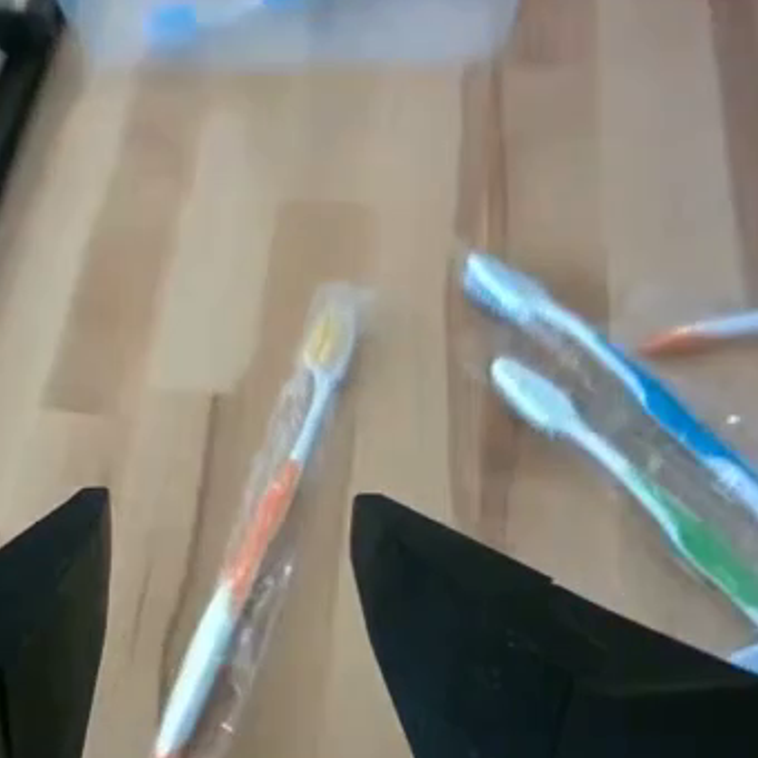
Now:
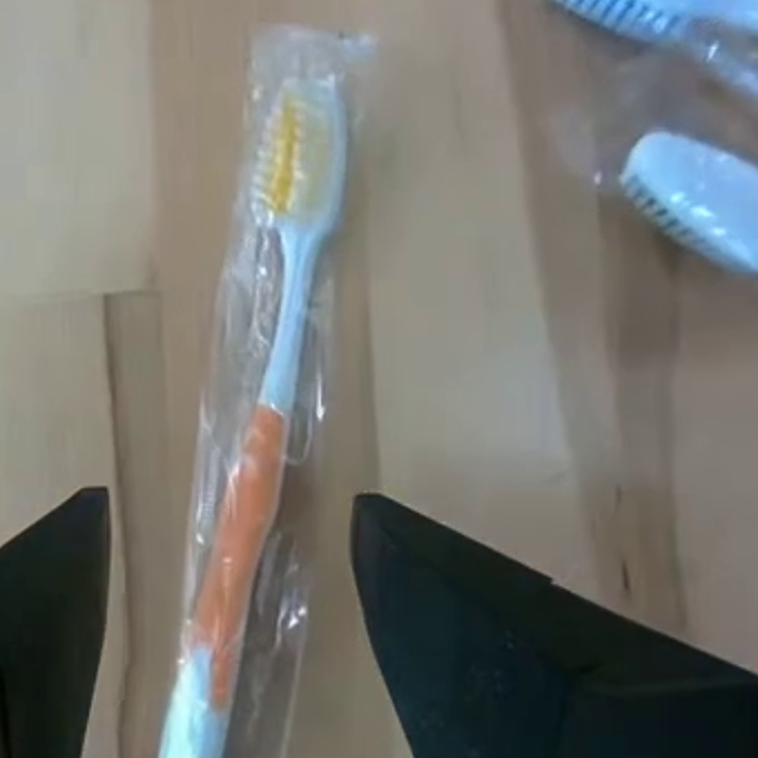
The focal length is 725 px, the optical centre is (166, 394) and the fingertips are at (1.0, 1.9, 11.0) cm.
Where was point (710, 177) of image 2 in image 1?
[528, 383]
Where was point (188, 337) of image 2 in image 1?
[254, 425]
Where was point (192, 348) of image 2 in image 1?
[256, 429]
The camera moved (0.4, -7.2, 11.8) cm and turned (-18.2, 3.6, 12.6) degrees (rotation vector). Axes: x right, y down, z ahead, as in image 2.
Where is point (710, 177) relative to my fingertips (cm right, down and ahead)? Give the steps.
In image 1: (528, 383)
Lens distortion: small
Corrected for the turn = (528, 383) rotated by (18.2, -3.6, -12.6) degrees = (460, 69)
Disparity in x = 460 - 710 = -250 px
Pixels from centre = 460 - 166 = 294 px
Depth = (focal length * move right - pixels from centre * move ahead) / disparity = (725 * 0.4 - 294 * 11.8) / (-250) = (290 - 3469.2) / (-250) = -3179.2 / (-250) = 12.7 cm
Right of the camera ≈ 9.7 cm
Down from the camera ≈ -3.9 cm
Offset = (right, down, depth) - fingertips = (9.7, -3.9, 12.7) - (1.0, 1.9, 11.0) = (8.7, -5.8, 1.7) cm
If I closed now, would that point be between the fingertips? no
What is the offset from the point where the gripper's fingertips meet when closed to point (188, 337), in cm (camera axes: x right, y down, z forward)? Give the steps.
In image 1: (254, 425)
Lens distortion: small
Corrected for the turn = (254, 425) rotated by (18.2, -3.6, -12.6) degrees = (189, 176)
Disparity in y = 176 - 337 = -161 px
Pixels from centre = 176 - 394 = -218 px
Depth = (focal length * move down - pixels from centre * move ahead) / disparity = (725 * (-7.2) - (-218) * 11.8) / (-161) = (-5220 - (-2572.4)) / (-161) = -2647.6 / (-161) = 16.4 cm
Right of the camera = (x - centre x) * depth / focal length = (188 - 166) * 16.4 / 725 = 0.5 cm
Down from the camera = (y - centre y) * depth / focal length = (337 - 394) * 16.4 / 725 = -1.3 cm
Offset = (right, down, depth) - fingertips = (0.5, -1.3, 16.4) - (1.0, 1.9, 11.0) = (-0.5, -3.2, 5.4) cm
If I closed now, would that point be between the fingertips? no
